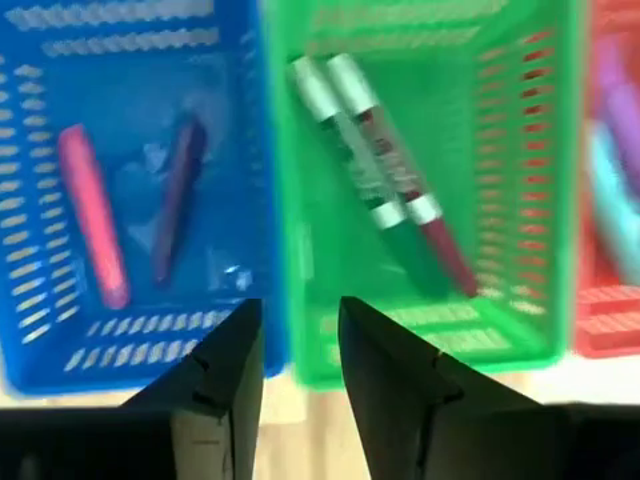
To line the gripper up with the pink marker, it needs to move 9 cm to the left.
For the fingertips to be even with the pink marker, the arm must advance 10 cm.
